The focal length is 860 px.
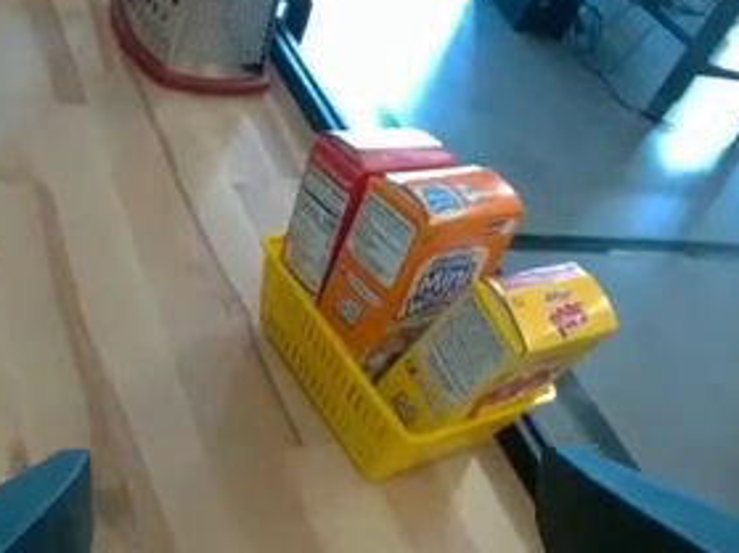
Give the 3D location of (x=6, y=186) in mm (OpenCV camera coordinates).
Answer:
(-228, -57, 523)

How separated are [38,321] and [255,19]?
336 millimetres

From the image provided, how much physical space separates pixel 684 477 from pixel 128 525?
178.6 centimetres

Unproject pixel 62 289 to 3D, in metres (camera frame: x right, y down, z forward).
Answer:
(-0.175, 0.007, 0.476)

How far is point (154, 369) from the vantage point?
458 millimetres

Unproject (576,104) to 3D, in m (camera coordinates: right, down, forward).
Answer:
(0.717, -0.605, 3.250)

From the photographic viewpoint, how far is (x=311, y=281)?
0.473m

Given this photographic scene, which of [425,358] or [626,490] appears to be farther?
[425,358]

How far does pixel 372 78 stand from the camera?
282.8 centimetres

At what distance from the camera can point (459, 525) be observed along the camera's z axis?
460 mm

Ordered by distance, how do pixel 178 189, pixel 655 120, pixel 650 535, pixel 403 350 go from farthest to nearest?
1. pixel 655 120
2. pixel 178 189
3. pixel 403 350
4. pixel 650 535

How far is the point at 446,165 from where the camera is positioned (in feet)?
1.496

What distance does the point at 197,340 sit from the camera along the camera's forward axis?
0.488m

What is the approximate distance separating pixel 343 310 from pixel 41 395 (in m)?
0.161

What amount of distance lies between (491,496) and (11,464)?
0.258 m

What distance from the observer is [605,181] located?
2873 mm

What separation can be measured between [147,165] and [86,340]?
181 mm

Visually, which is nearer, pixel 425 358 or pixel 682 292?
pixel 425 358

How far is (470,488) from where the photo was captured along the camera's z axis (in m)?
0.484

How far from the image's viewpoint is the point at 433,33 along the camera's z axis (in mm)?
3272

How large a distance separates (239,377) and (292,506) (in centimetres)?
8.6

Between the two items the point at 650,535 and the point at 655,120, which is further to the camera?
the point at 655,120

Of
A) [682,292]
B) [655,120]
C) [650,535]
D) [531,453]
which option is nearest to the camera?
[650,535]
